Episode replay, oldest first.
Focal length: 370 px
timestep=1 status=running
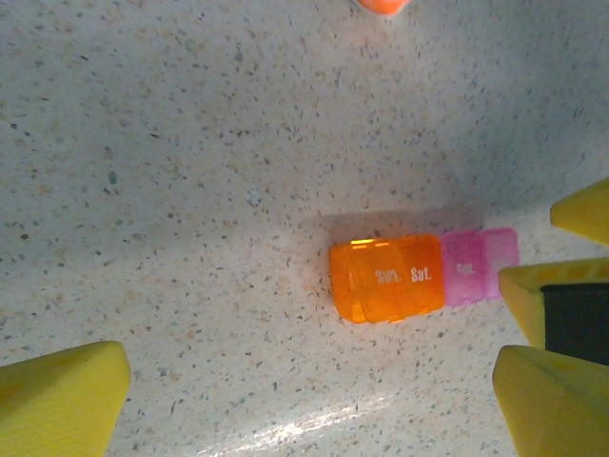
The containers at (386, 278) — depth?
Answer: 184 mm
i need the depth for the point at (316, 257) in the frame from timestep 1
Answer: 196 mm
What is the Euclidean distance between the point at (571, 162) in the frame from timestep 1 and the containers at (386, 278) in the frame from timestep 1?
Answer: 193 mm
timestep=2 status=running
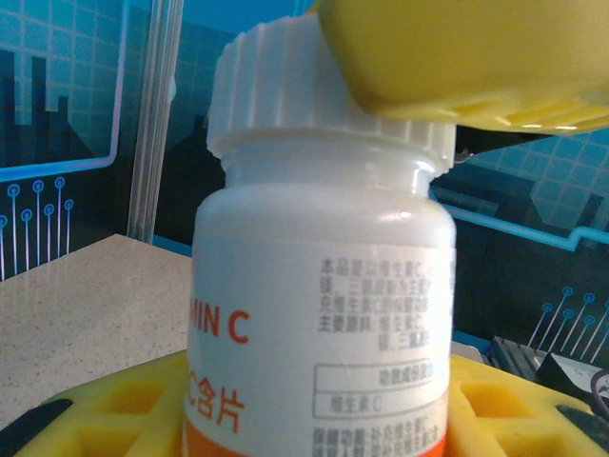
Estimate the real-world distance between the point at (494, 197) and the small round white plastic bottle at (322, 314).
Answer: 667 mm
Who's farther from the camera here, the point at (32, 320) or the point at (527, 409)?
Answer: the point at (32, 320)
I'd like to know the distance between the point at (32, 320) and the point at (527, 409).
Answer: 537 mm
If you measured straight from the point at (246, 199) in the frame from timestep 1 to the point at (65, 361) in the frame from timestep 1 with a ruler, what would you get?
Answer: 116 mm
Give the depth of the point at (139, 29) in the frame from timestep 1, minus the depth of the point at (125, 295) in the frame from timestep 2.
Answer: -370 mm
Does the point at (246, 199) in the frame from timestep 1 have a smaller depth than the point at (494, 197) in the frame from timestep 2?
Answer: yes
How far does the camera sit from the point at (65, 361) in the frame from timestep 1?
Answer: 78 mm
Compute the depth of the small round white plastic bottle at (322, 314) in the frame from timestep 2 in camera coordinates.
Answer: 48 mm
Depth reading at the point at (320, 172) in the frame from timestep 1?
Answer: 199 mm
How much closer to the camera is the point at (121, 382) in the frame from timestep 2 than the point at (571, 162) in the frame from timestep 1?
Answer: 204 mm
